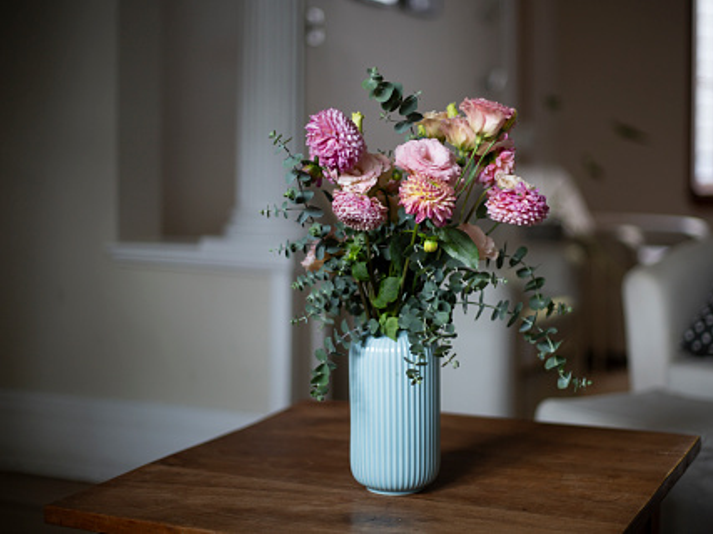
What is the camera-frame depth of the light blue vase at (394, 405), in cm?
135.3
